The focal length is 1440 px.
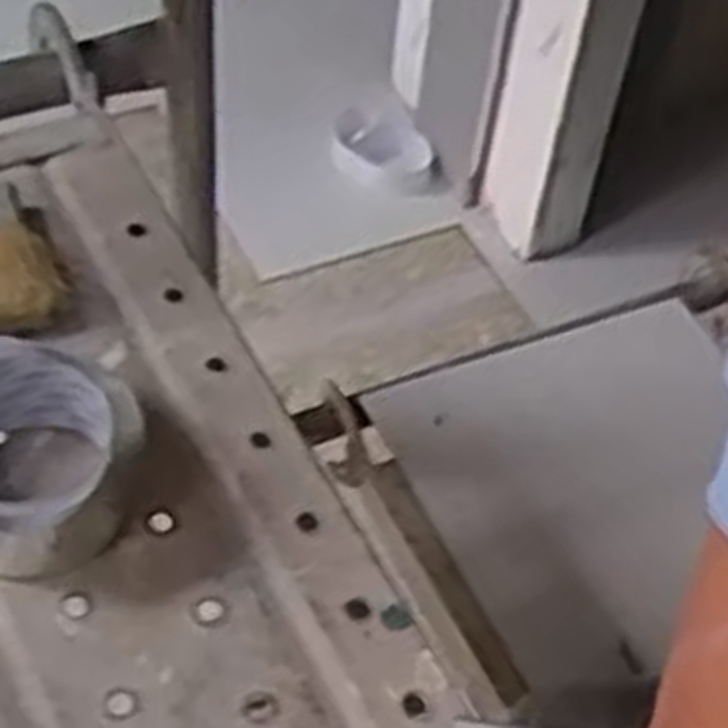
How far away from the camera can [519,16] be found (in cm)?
176.8

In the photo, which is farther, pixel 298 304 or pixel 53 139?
pixel 298 304

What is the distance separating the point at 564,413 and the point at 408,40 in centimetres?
96.8

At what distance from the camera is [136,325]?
67.7 cm

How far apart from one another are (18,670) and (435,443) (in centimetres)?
58.1

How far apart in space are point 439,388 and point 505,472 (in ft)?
0.29

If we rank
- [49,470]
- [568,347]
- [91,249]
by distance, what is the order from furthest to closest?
1. [568,347]
2. [91,249]
3. [49,470]

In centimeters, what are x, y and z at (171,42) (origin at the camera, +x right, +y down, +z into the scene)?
(-10.7, -17.7, 81.5)

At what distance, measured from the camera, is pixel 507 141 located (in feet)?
6.06

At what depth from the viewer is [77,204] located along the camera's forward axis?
0.72m

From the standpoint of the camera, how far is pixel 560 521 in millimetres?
1064

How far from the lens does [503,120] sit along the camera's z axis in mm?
1851

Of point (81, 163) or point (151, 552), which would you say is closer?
point (151, 552)

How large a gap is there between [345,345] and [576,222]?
355 millimetres

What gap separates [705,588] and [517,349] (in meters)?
0.79

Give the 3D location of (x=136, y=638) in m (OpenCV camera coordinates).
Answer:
(-0.092, 0.111, 0.575)

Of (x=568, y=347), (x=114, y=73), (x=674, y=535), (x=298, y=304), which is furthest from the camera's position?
(x=298, y=304)

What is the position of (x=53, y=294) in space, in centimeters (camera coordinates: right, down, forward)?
(-14.2, -3.2, 66.6)

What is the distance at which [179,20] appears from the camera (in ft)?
2.66

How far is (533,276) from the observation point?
73.96 inches

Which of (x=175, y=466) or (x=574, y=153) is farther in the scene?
(x=574, y=153)

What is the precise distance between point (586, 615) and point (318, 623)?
1.534 ft

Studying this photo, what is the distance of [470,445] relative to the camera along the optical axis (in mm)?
1105
